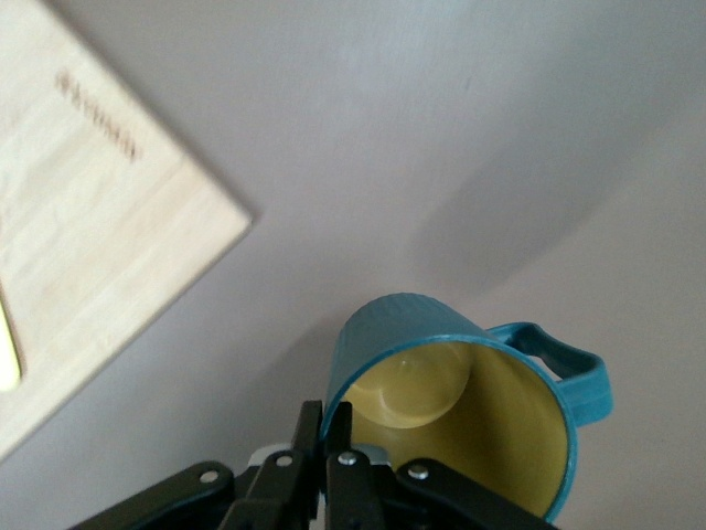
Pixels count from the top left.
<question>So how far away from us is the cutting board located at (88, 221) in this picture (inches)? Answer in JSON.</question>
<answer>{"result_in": 11.7}</answer>
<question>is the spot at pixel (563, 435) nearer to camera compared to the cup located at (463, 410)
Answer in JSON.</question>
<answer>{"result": true}</answer>
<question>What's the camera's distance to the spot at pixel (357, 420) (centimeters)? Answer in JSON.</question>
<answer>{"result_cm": 21.7}</answer>
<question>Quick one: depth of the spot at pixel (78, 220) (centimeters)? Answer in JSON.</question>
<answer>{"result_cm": 29.7}</answer>
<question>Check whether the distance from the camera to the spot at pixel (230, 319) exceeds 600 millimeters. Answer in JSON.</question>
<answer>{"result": false}</answer>
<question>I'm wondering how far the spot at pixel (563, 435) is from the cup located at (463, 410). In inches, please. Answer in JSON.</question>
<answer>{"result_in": 3.0}</answer>
